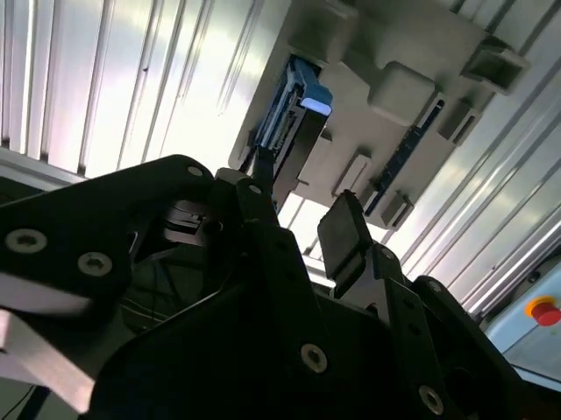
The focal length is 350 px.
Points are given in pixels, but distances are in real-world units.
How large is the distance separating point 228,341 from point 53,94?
0.375m

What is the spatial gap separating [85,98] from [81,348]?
1.153ft

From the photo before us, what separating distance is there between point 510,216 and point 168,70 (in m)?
0.417

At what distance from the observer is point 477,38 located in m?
0.308

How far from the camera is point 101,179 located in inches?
3.37

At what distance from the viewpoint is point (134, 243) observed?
0.086 meters

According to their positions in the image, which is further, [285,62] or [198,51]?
[198,51]

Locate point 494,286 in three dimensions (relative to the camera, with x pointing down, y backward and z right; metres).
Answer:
(0.107, -0.470, 0.295)

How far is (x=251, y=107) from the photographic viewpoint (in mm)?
344

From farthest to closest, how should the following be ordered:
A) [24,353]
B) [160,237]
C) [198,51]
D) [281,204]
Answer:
[198,51] > [281,204] > [160,237] > [24,353]

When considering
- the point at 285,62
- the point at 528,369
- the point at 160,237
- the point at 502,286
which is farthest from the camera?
the point at 528,369

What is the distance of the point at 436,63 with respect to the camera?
31.8cm

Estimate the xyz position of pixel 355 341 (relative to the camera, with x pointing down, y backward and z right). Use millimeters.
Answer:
(31, -80, 18)

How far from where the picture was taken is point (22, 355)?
0.063 meters

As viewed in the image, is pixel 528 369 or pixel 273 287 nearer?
pixel 273 287

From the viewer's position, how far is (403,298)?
9.3 cm

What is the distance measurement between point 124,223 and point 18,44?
0.354 meters

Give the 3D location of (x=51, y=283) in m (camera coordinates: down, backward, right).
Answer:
(0.013, -0.058, -0.038)

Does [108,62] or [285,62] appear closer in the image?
[285,62]

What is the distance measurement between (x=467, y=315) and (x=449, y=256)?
1.231ft

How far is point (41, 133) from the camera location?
36.3cm

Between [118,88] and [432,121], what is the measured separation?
0.302 meters

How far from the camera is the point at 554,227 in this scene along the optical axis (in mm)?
421
